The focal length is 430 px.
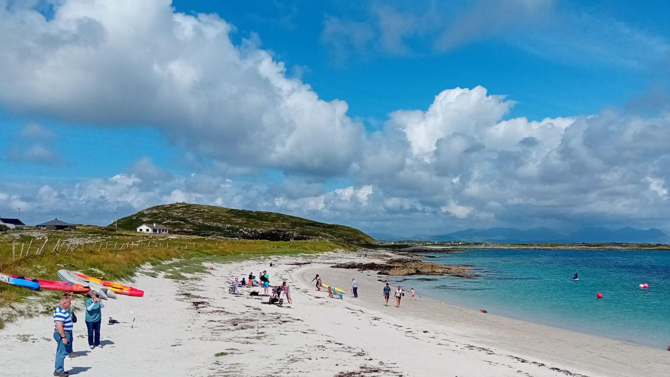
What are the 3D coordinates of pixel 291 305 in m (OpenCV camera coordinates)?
(-3.03, 8.11, 29.93)

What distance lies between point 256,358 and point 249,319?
7.73 m

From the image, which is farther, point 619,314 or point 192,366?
point 619,314

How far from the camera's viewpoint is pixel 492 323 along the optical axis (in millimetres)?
31376

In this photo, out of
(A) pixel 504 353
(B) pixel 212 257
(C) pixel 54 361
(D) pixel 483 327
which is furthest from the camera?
(B) pixel 212 257

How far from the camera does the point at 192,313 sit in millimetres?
23371

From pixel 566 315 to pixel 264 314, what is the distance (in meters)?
26.9

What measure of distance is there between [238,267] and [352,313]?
32.3m

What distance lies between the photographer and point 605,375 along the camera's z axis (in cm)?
1845

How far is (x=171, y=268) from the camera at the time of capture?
42918mm

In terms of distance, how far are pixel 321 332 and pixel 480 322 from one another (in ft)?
50.5

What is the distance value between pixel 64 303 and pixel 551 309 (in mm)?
39972

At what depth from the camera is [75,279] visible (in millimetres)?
23680

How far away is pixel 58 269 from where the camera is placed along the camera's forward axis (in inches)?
1001

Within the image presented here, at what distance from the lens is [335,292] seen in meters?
40.2

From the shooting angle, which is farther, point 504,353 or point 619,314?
point 619,314

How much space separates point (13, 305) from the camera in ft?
58.7

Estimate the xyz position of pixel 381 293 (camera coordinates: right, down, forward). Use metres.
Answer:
(5.17, 11.59, 47.85)

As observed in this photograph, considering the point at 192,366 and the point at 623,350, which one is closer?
the point at 192,366

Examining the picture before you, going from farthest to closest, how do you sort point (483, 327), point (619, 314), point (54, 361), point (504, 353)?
1. point (619, 314)
2. point (483, 327)
3. point (504, 353)
4. point (54, 361)

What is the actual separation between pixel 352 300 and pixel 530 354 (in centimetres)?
1929

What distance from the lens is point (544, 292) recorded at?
52438 mm

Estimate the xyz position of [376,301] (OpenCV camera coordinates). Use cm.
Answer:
(385, 1054, 4042)
